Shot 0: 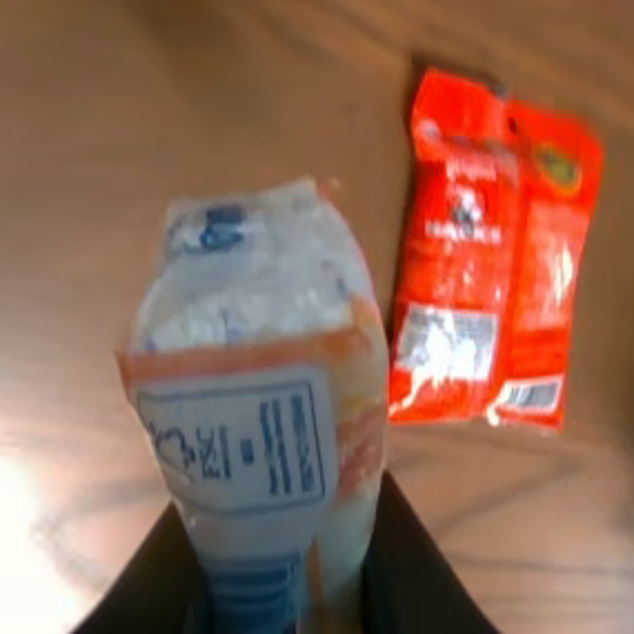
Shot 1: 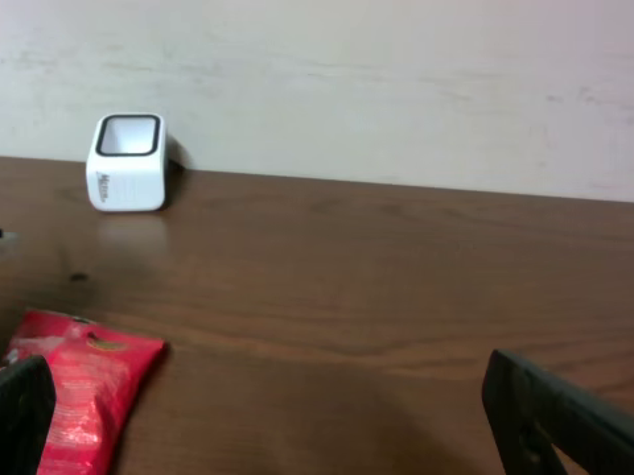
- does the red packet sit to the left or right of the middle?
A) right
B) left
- B
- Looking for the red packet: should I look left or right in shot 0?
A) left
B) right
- B
